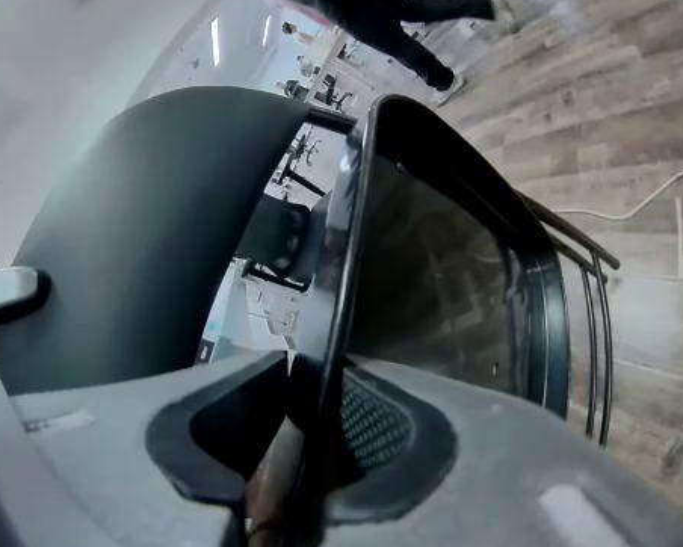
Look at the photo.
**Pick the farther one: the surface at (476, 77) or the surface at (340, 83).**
The surface at (340, 83)

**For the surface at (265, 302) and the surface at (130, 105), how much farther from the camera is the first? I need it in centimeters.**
199.8 centimetres

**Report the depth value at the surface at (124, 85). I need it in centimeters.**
95.0 centimetres

